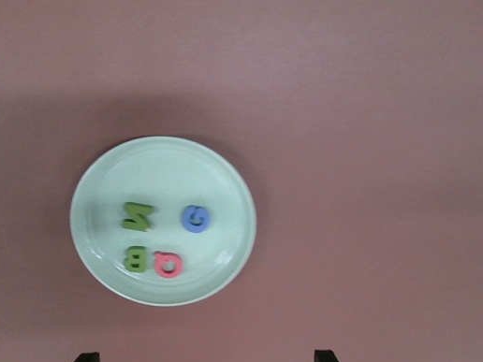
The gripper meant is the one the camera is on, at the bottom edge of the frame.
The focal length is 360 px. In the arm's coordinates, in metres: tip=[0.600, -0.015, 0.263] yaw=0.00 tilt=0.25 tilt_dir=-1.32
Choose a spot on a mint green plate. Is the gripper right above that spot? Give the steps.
Mint green plate: at (168, 173)
Spot straight below the gripper: (204, 198)
Error right in the picture ≈ -0.039 m
Error up in the picture ≈ 0.029 m
Picture right, in the arm's axes = (cos(yaw), sin(yaw)) = (cos(0.00), sin(0.00)) = (1.000, 0.000)
Picture up, in the arm's axes = (-sin(yaw), cos(yaw)) = (0.000, 1.000)
Move = error right · picture right + error up · picture up = -0.039 · (1.000, 0.000) + 0.029 · (0.000, 1.000) = (-0.039, 0.029) m
New position = tip + move = (0.600, -0.015) + (-0.039, 0.029) = (0.561, 0.014) m
Length of the move = √((-0.039)² + 0.029²) = 0.049 m
Lined up (within 0.02 m)? 0.049 ≥ 0.02, so no
